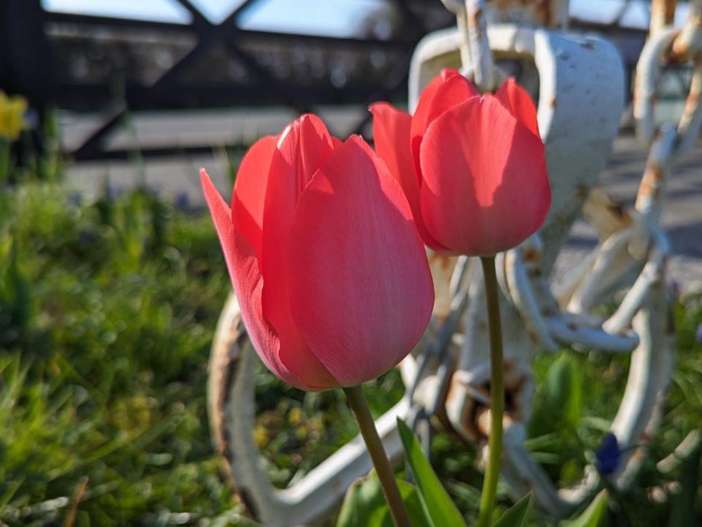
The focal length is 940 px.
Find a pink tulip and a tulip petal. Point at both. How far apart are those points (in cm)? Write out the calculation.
Pink tulip: pixel (322, 258), depth ≈ 22.1 cm
Tulip petal: pixel (275, 239), depth ≈ 22.2 cm
Offset in the image plane ≈ 1.2 cm
Depth offset = 22.2 - 22.1 = 0.1 cm
Distance = √(offset in the image plane² + depth offset²) = √(1.2² + 0.1²) = 1.2 cm
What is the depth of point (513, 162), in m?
0.26
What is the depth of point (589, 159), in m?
0.36
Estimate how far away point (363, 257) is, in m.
0.22
